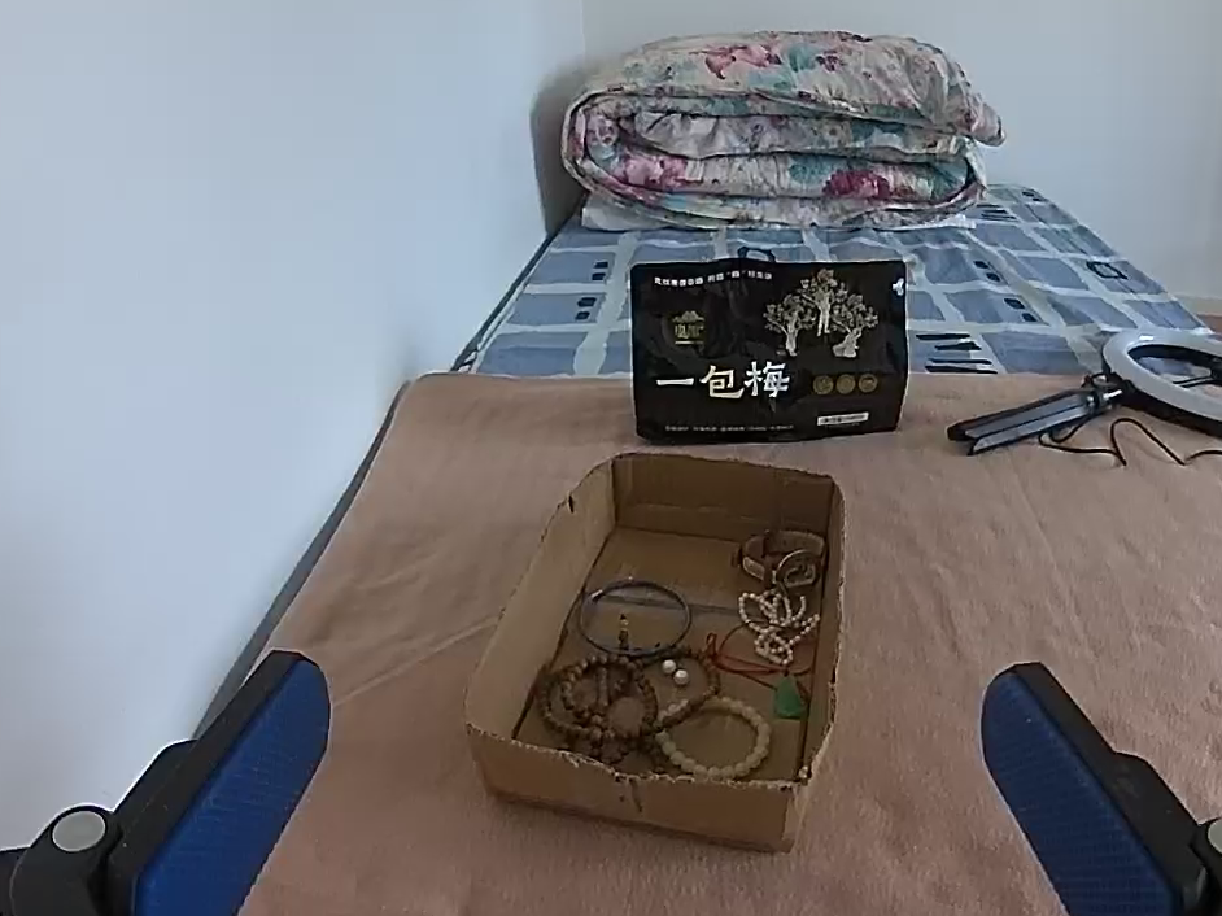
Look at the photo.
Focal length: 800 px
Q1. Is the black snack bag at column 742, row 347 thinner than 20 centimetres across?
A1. yes

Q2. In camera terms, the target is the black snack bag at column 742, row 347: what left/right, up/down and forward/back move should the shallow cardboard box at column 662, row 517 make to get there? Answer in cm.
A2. right 7, up 13 and forward 8

